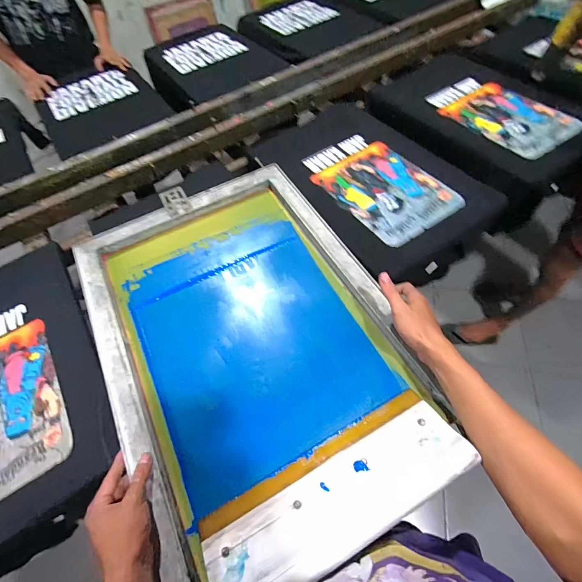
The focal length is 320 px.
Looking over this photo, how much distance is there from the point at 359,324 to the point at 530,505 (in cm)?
31.1

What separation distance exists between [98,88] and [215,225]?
1.017 meters

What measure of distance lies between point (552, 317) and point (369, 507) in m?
1.490

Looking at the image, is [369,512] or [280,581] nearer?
[280,581]

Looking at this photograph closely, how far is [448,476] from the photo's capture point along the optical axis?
1.290 feet

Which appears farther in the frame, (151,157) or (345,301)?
(151,157)

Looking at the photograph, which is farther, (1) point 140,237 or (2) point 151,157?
(2) point 151,157

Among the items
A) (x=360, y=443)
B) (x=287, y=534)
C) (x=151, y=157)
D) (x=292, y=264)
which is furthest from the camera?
(x=151, y=157)

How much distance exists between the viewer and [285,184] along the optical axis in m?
0.728

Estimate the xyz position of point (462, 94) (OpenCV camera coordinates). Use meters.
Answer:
(0.542, -0.619, 1.016)

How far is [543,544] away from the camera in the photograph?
0.336 metres

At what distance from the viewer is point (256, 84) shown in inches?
43.81

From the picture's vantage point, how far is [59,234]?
888mm

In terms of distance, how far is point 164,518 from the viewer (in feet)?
1.350

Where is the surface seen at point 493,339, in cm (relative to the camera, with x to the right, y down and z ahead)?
(103.0, 24.7, 163.7)

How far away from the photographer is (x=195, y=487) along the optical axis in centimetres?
45.1

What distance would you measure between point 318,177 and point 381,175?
0.168 metres

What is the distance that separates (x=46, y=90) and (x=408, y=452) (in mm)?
1699

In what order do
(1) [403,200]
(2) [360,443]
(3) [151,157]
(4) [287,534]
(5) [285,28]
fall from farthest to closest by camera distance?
(5) [285,28], (3) [151,157], (1) [403,200], (2) [360,443], (4) [287,534]

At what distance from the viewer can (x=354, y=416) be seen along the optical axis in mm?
486

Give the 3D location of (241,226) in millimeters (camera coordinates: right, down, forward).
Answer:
(-110, -142, 708)

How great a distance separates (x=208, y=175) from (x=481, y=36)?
121.6 cm

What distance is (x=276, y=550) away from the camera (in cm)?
37.0
